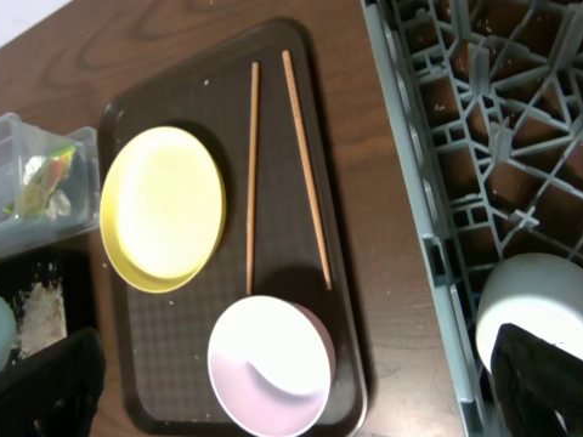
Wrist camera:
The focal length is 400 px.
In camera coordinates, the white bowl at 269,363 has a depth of 383 millimeters.
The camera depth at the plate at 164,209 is 459 millimeters.
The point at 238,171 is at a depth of 417 millimeters.
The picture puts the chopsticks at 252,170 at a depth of 406 millimeters.
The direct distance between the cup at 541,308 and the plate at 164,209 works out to 382 millimeters.
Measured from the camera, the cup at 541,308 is 200 millimeters away.
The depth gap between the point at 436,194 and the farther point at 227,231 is 153 millimeters.
